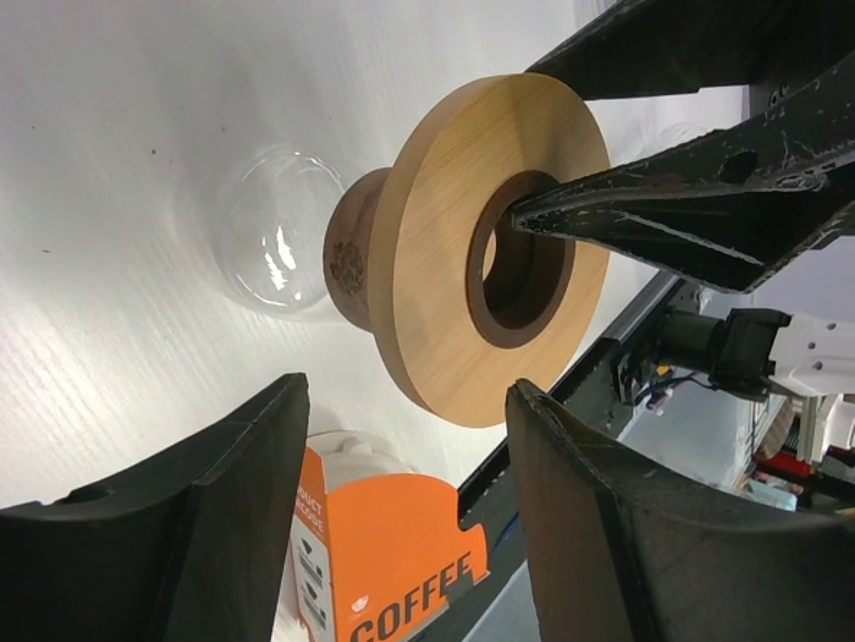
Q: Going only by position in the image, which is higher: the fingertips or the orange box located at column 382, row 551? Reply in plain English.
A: In the image, the fingertips appear higher than the orange box located at column 382, row 551.
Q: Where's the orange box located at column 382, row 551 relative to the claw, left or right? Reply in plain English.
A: Left, I think.
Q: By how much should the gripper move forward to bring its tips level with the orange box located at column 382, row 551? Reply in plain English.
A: Roughly 2.3 centimetres.
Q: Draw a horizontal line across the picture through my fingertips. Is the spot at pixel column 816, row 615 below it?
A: Yes.
